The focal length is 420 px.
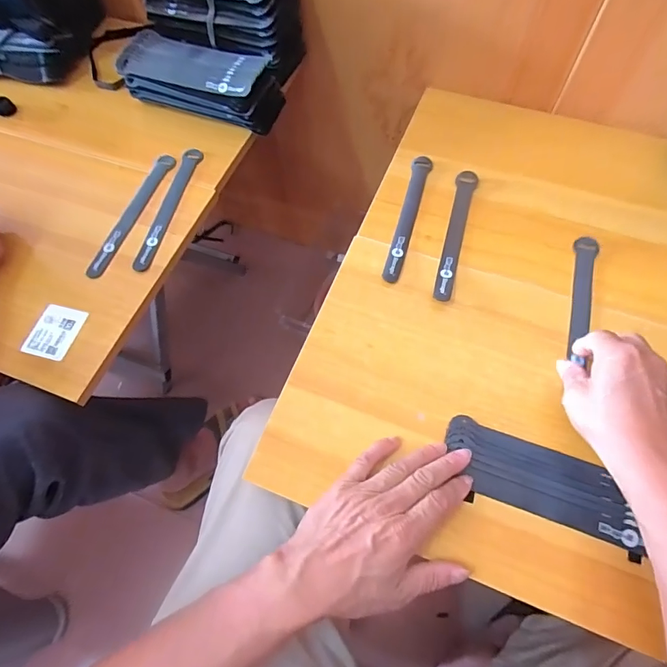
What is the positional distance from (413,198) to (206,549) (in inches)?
17.66

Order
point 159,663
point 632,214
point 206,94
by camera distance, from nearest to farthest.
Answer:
point 159,663 → point 632,214 → point 206,94

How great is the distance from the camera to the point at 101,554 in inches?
45.37

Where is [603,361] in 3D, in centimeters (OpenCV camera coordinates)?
(22.1, 2.3, 34.7)

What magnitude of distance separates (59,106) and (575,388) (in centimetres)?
77.9

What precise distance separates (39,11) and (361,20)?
1.484 feet

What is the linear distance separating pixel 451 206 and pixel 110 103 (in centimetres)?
53.5

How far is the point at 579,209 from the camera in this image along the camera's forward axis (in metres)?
0.505

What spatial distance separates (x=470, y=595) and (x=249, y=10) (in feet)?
3.240

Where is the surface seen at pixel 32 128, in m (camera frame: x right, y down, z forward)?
(-0.441, -0.300, 0.621)

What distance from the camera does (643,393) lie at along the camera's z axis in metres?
0.323

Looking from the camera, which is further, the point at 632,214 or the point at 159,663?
the point at 632,214

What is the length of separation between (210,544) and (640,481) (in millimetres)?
358

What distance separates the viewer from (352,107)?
0.713m

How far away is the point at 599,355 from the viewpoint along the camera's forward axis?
355 millimetres

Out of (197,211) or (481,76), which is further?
(481,76)

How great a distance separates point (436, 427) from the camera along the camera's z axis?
40.0cm

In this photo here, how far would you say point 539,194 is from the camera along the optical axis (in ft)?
1.703

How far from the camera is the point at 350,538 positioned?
330mm

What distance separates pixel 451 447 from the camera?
384mm

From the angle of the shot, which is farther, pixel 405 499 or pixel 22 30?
pixel 22 30

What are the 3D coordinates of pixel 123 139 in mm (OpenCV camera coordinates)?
(-324, -299, 654)

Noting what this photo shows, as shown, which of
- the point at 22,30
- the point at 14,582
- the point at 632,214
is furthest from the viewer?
the point at 14,582
